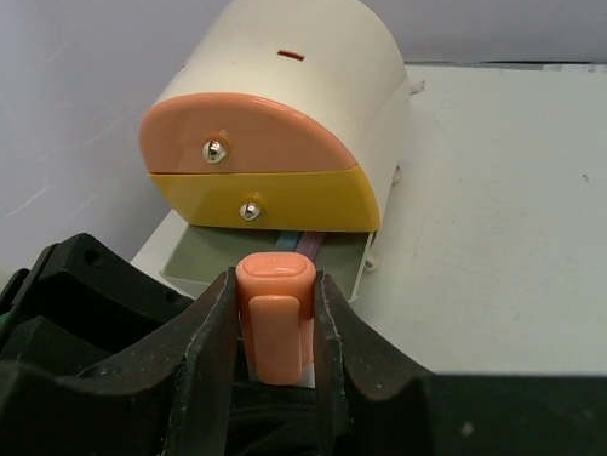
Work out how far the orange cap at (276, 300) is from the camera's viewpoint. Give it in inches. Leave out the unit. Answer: 5.2
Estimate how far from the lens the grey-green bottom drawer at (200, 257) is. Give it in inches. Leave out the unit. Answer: 20.3
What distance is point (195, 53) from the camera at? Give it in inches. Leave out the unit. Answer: 16.7
